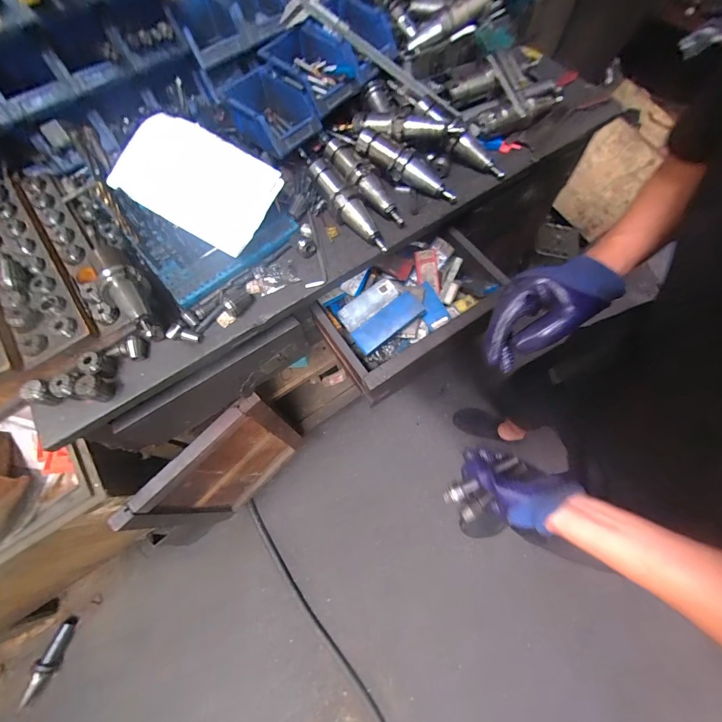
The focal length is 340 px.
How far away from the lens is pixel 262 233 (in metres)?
0.57

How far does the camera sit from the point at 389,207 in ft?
1.88

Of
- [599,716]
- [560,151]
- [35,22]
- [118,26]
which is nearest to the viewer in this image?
[35,22]

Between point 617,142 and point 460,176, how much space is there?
37.80 inches

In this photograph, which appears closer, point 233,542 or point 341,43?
point 341,43

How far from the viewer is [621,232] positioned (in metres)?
0.36

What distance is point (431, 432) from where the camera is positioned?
1234 mm

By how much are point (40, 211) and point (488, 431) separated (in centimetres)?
127.1

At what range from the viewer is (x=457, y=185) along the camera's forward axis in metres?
0.62

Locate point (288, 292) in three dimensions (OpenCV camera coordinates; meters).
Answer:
(-0.115, -0.109, 0.545)

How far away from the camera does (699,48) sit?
105.7 cm

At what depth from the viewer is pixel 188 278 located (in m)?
0.54

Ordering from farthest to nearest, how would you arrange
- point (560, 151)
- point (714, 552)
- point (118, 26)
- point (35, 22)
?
point (560, 151) → point (118, 26) → point (35, 22) → point (714, 552)

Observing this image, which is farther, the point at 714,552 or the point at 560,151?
the point at 560,151

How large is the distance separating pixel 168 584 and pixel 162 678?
0.23m

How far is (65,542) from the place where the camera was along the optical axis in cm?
62.0

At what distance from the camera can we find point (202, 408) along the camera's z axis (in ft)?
2.01

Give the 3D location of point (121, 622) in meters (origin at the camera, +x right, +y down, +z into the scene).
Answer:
(-0.710, 0.774, 1.020)

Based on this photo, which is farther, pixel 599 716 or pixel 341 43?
pixel 599 716

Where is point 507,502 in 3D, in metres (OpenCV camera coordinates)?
(0.187, 0.180, 0.439)

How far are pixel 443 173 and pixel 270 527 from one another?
108.4cm

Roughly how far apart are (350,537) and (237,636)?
1.338 ft

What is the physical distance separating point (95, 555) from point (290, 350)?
677 millimetres
